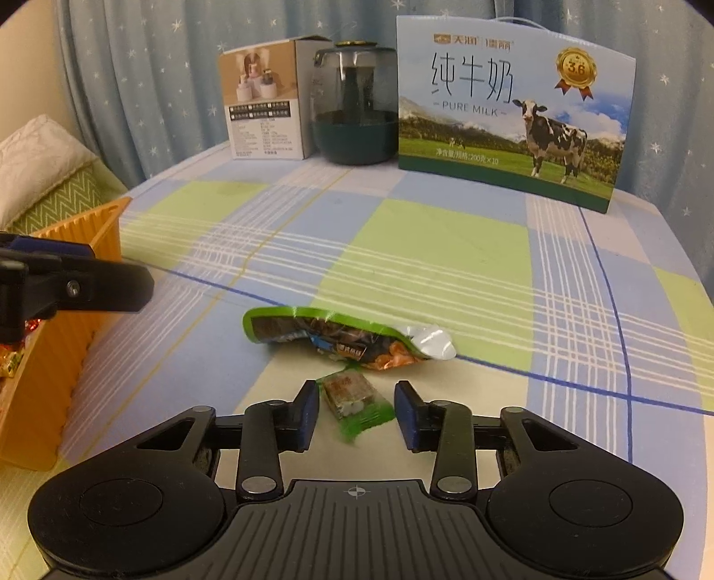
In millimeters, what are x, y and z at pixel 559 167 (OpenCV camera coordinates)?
(234, -163, 307)

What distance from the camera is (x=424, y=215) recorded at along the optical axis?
0.303 meters

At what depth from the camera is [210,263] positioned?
268 mm

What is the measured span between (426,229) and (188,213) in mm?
269

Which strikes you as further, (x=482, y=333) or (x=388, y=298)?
(x=388, y=298)

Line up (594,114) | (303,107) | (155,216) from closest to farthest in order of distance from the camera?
1. (594,114)
2. (155,216)
3. (303,107)

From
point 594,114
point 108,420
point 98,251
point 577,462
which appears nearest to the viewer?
point 577,462

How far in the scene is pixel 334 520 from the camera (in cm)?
4.8

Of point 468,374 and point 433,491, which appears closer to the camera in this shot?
point 433,491

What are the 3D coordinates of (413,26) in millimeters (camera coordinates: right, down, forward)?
(63, -314, 266)

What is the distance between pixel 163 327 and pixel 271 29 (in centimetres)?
64.8

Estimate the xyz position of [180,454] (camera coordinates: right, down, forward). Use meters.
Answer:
(-0.039, 0.033, 0.062)

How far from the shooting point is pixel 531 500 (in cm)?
4.8

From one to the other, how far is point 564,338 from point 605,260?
0.131 meters

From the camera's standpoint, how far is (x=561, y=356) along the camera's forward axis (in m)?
0.179

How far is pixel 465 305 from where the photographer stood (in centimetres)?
21.5

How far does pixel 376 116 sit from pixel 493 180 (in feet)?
0.536

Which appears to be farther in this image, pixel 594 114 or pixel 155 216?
pixel 155 216

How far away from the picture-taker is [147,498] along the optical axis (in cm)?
4.6

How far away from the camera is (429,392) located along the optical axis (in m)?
0.172

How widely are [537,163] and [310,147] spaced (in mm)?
312

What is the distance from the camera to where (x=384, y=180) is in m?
0.371

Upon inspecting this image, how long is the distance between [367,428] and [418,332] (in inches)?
2.27
